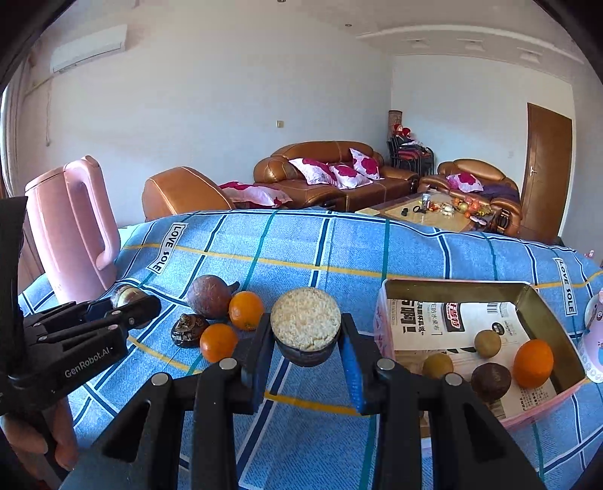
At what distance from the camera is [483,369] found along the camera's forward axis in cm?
12.8

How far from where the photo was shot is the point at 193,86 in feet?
5.111

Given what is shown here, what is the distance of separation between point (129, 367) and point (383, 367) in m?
0.227

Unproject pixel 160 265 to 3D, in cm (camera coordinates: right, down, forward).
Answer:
(-21.7, 0.9, 30.2)

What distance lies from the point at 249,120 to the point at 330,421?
2.605 m

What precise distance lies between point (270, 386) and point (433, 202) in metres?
1.877

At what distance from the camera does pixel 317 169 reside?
6.876 feet

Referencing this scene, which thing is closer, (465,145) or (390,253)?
(390,253)

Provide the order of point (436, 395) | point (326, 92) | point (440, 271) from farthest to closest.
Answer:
point (326, 92), point (440, 271), point (436, 395)

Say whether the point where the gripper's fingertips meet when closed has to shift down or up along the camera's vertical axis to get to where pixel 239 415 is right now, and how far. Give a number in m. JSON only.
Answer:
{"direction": "down", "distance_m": 0.079}

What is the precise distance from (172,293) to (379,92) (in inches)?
172.71

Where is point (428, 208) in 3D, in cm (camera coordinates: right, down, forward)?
(91.4, -37.3, 149.5)

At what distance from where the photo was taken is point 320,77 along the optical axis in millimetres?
2370

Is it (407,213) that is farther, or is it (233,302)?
(407,213)

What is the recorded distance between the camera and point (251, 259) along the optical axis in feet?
0.935

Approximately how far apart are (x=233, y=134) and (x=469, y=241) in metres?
2.401

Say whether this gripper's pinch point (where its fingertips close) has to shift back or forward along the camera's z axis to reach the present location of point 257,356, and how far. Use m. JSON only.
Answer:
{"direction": "back", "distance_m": 0.049}

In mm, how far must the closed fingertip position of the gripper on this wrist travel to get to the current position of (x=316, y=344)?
37

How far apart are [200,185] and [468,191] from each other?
3.029 m

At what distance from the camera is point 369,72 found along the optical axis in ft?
9.281

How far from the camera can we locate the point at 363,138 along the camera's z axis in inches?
128.25

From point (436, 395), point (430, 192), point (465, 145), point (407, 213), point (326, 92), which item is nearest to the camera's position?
point (436, 395)

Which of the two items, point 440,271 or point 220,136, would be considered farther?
point 220,136

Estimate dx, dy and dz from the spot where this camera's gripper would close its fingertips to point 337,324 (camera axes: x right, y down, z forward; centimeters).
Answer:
(1.4, -0.8, -3.1)

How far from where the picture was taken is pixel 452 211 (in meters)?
1.452

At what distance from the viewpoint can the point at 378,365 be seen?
0.073 metres

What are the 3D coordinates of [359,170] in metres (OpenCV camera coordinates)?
(0.686, -1.100, 2.650)
